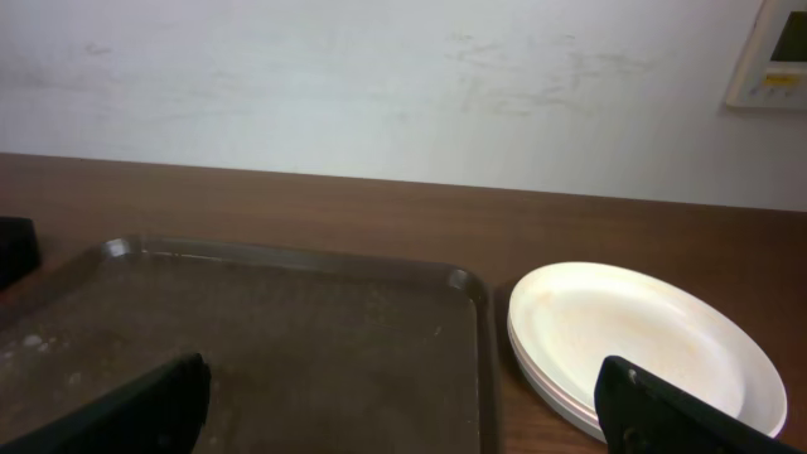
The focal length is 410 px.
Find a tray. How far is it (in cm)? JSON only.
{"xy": [343, 341], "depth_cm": 33.7}
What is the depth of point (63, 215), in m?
0.51
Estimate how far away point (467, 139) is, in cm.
59.7
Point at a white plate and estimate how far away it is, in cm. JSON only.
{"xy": [595, 310], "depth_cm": 36.5}
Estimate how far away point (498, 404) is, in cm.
27.7
